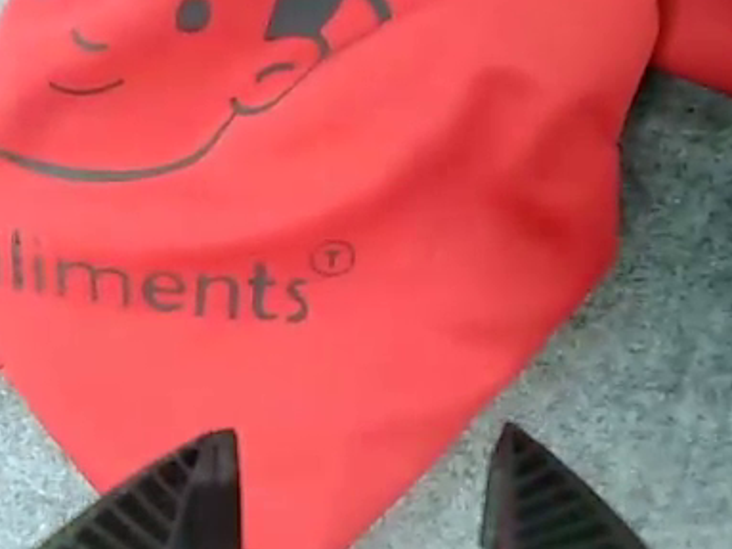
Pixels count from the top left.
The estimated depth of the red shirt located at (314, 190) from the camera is 0.21 metres.
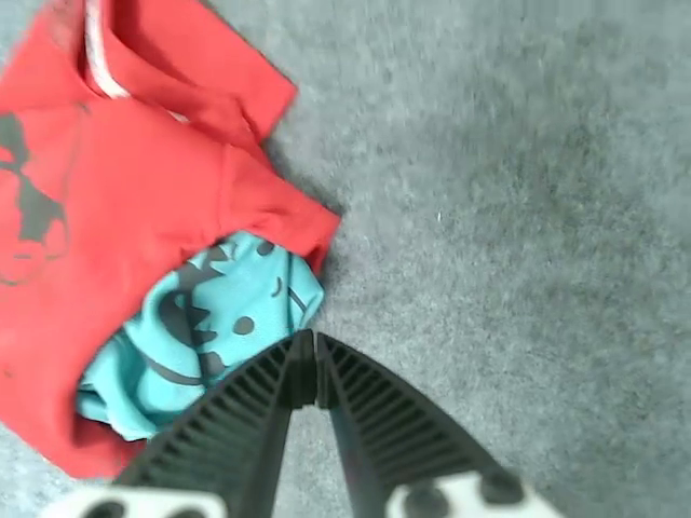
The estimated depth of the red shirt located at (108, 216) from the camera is 0.23 metres.
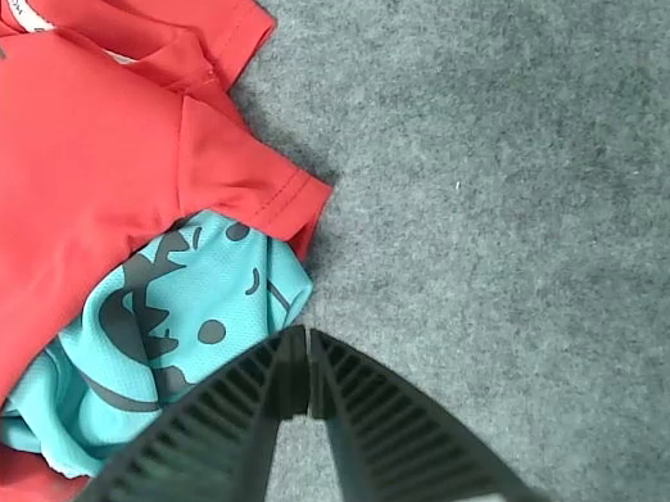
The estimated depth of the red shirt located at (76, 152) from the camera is 0.21 metres.
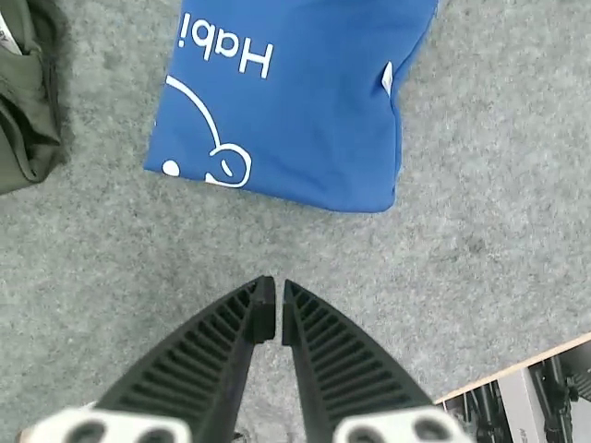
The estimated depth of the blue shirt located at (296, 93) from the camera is 0.25 metres.
